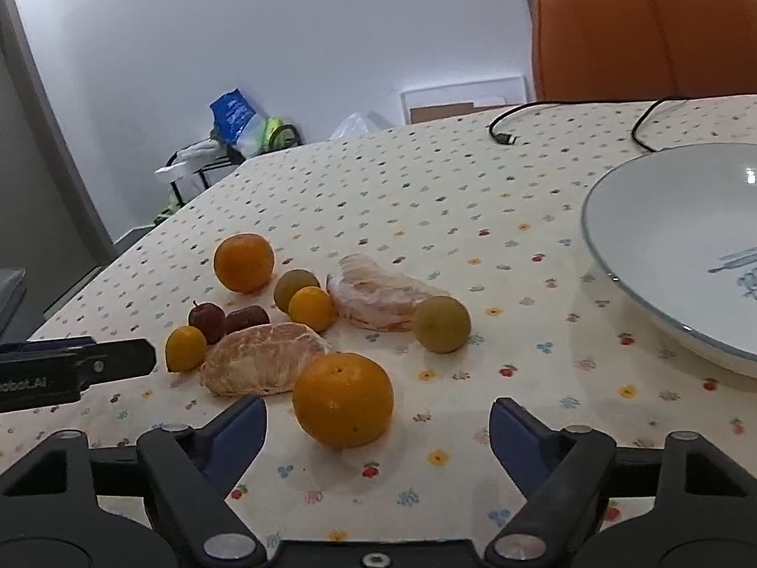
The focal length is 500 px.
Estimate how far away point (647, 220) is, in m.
0.243
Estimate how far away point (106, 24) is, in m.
1.958
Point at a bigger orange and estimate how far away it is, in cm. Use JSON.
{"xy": [342, 397], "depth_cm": 18.3}
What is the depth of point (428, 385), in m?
0.213
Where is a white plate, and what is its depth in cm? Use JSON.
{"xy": [754, 253], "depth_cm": 21.2}
